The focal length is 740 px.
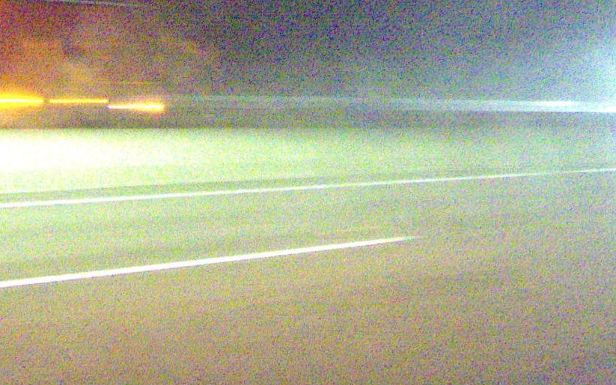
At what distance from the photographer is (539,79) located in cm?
6885

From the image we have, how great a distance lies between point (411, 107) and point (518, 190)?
7.10 m

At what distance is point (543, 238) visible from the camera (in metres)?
8.76

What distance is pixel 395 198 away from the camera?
11128 millimetres

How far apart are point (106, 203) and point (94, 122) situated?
106 inches

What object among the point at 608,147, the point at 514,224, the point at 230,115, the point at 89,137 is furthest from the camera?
the point at 608,147

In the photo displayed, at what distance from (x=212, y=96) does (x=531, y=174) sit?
646cm

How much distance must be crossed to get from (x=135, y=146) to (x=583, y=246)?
6878 mm

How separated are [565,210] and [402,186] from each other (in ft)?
8.95

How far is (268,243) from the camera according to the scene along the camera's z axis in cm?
748

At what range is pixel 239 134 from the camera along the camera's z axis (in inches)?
539

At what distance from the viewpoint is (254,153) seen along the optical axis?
1400cm

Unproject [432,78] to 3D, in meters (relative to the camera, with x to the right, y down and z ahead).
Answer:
(9.26, -8.40, 58.68)

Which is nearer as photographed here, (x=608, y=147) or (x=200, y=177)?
(x=200, y=177)

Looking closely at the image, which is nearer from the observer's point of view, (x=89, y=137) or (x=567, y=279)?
(x=567, y=279)

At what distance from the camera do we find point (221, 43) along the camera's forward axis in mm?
49764

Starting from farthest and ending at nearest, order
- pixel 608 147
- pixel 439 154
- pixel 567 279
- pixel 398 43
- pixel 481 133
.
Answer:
1. pixel 398 43
2. pixel 608 147
3. pixel 481 133
4. pixel 439 154
5. pixel 567 279

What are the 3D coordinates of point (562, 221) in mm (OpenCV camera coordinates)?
(2984, 287, 9867)

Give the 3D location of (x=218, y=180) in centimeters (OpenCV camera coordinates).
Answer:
(-151, -18, 1250)

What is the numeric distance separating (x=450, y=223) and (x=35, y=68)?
57.8 ft

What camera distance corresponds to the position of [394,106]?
19082mm

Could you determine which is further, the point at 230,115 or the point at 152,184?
the point at 230,115

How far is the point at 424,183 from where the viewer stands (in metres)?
13.2
